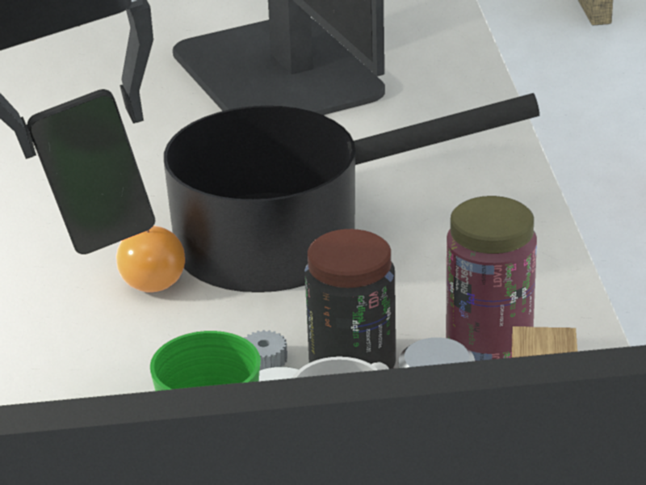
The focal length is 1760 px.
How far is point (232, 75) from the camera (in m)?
1.862
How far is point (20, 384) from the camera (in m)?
1.433
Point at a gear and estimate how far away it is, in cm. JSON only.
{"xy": [270, 348], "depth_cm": 143.6}
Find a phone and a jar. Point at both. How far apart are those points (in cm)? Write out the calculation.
Phone: at (92, 170), depth ≈ 134.0 cm
Jar: at (489, 274), depth ≈ 133.1 cm
Offset across the image ≈ 31.3 cm
Depth offset = 134.0 - 133.1 = 0.9 cm
Distance = sqrt(offset across the image^2 + depth offset^2) = sqrt(31.3^2 + 0.9^2) = 31.3 cm
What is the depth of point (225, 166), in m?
1.643
